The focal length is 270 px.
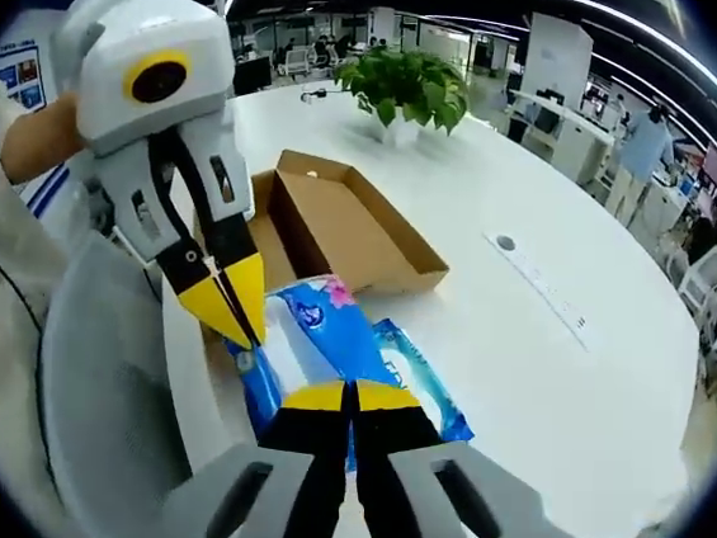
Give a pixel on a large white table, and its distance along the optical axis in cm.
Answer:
[539, 382], 28.1 cm

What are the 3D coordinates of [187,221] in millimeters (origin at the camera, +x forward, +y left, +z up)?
(478, 363, 100)

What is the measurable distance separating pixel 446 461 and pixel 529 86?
5812 mm

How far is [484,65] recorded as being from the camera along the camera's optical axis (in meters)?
4.141

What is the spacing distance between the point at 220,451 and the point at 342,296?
0.811ft

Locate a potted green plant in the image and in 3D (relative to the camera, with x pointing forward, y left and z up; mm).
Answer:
(402, 88), at (543, -113, 443)

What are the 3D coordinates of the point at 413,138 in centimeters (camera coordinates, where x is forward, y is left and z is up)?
(71.5, -16.4, 38.4)

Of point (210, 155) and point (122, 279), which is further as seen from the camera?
point (122, 279)

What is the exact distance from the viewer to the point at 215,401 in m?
0.263

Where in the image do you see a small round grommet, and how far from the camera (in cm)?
(504,244), 45.5 cm

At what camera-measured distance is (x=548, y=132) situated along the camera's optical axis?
3009 millimetres

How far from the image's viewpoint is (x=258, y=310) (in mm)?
127

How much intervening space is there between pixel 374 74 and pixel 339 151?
0.236 meters

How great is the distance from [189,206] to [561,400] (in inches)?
31.12

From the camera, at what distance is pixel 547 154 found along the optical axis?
2860mm

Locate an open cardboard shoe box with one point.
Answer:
[336, 223]

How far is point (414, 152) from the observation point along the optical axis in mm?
686

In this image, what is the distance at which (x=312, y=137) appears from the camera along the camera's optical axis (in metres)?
0.748

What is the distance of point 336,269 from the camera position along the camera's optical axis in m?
0.291

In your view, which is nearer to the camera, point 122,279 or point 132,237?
point 132,237

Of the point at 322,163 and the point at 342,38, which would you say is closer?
the point at 322,163
